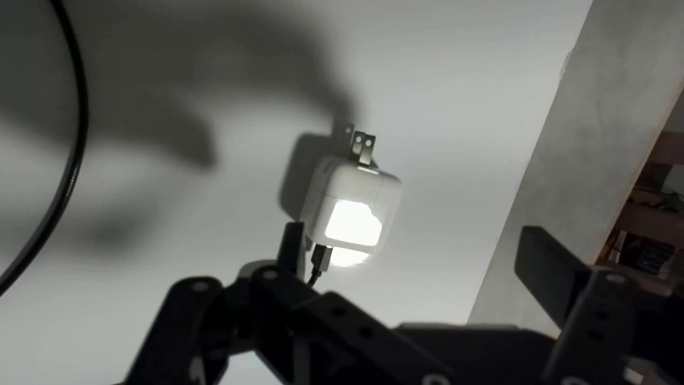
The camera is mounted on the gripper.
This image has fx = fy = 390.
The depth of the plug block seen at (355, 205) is 200 millimetres.
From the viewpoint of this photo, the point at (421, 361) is 74 millimetres away.
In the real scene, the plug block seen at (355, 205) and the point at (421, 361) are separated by 130 millimetres, point to point.
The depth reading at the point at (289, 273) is 117 millimetres.
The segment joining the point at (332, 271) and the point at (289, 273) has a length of 128 millimetres.
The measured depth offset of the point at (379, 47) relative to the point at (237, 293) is 98 millimetres.
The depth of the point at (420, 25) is 216 millimetres.
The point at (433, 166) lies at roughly 247 millimetres from the camera.
